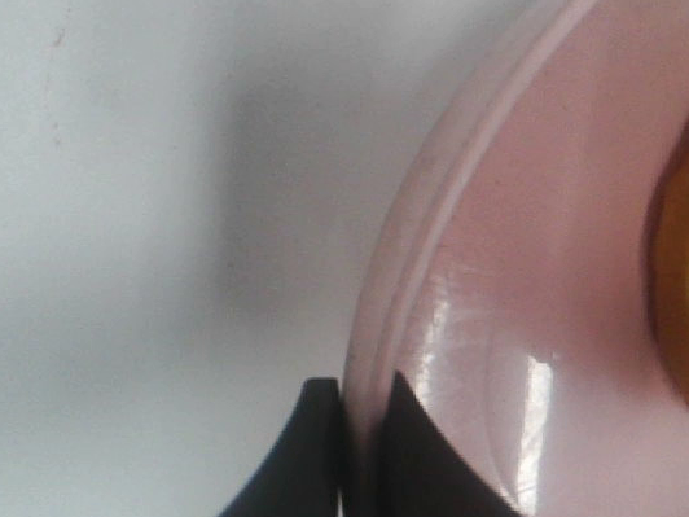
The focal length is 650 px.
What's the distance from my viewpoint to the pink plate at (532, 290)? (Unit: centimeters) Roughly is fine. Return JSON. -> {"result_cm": 13}
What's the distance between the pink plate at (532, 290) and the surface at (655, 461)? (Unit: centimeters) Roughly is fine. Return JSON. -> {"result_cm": 5}
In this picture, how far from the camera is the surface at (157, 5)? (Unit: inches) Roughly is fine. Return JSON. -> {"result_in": 6}
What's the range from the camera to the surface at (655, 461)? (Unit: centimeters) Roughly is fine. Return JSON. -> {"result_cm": 15}
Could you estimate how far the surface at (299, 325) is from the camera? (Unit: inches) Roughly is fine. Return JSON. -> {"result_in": 7}
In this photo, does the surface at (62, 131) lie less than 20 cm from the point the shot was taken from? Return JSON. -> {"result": true}
